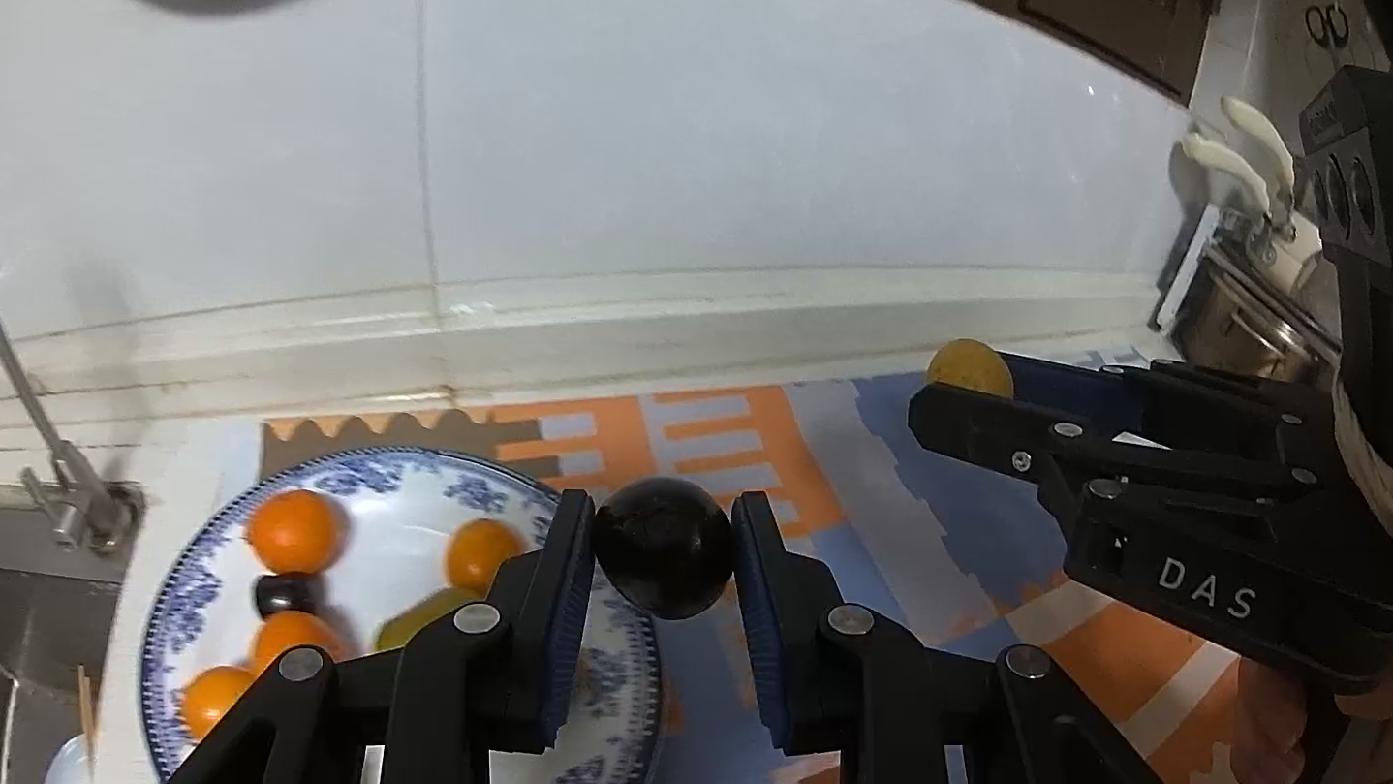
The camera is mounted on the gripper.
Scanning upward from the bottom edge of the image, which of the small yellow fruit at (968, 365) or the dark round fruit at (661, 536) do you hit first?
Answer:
The dark round fruit
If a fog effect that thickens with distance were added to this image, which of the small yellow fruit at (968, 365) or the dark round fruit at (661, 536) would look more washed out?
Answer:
The small yellow fruit
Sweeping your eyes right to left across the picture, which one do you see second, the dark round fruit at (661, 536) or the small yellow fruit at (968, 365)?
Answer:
The dark round fruit
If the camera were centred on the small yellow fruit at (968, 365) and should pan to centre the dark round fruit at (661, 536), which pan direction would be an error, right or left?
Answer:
Right
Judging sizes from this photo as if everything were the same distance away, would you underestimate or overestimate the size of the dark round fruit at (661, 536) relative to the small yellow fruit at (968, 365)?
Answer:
Overestimate
